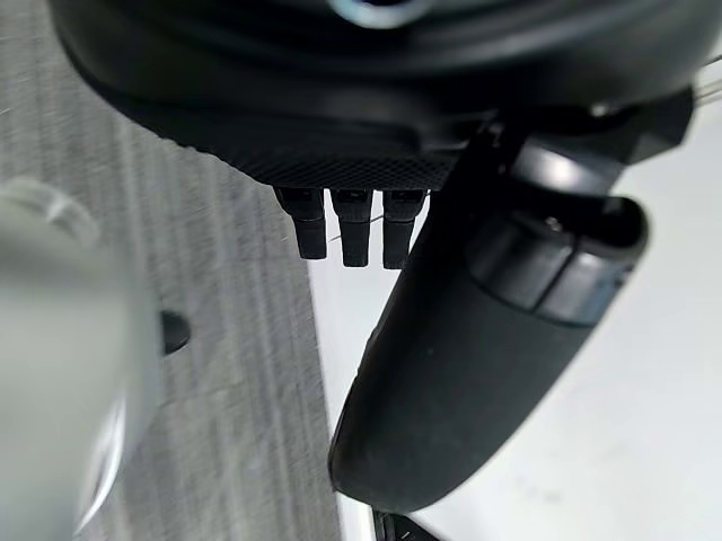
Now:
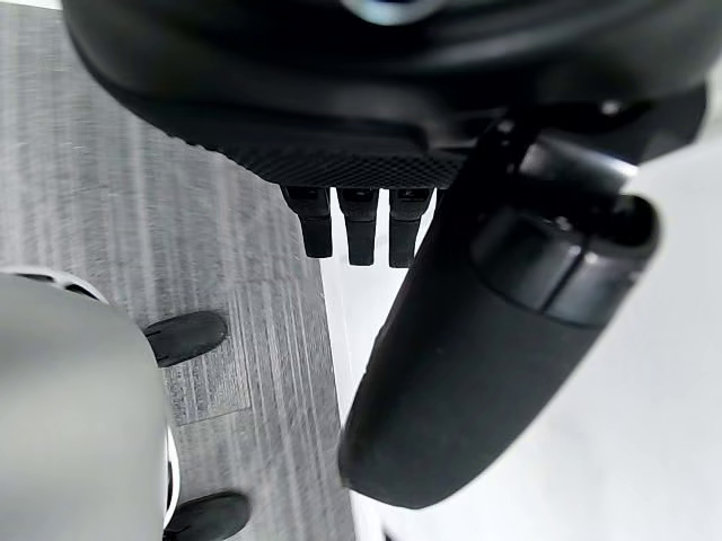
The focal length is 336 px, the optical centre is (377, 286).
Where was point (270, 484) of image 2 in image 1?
[260, 458]
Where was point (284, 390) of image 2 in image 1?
[275, 366]
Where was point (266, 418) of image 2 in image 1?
[257, 394]
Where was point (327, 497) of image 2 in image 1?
[313, 468]
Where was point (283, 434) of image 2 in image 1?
[273, 409]
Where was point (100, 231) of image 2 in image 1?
[88, 203]
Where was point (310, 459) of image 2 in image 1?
[298, 432]
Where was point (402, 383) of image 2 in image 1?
on the gripper
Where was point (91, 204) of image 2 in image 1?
[79, 174]
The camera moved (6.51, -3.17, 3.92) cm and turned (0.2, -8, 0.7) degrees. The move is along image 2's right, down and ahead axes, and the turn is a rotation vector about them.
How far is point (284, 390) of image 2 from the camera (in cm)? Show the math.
Same point in image 1: (275, 366)
Lens distortion: small
Corrected for the turn = (275, 366) rotated by (-0.2, 8, -0.7) degrees = (325, 366)
Disparity in x = 325 − 284 = 41 px
Pixels from centre = 325 − 377 = -52 px
Depth = (focal length × move right − pixels from centre × move ahead) ÷ disparity = (336 × 6.51 − (-52) × 3.92) ÷ 41 = (2187.36 − (-203.84)) ÷ 41 = 2391.2 ÷ 41 = 58.3 cm
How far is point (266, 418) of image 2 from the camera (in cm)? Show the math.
Same point in image 1: (257, 394)
Lens distortion: small
Corrected for the turn = (257, 394) rotated by (-0.2, 8, -0.7) degrees = (309, 392)
Disparity in x = 309 − 266 = 43 px
Pixels from centre = 309 − 377 = -68 px
Depth = (focal length × move right − pixels from centre × move ahead) ÷ disparity = (336 × 6.51 − (-68) × 3.92) ÷ 43 = (2187.36 − (-266.56)) ÷ 43 = 2453.92 ÷ 43 = 57.1 cm
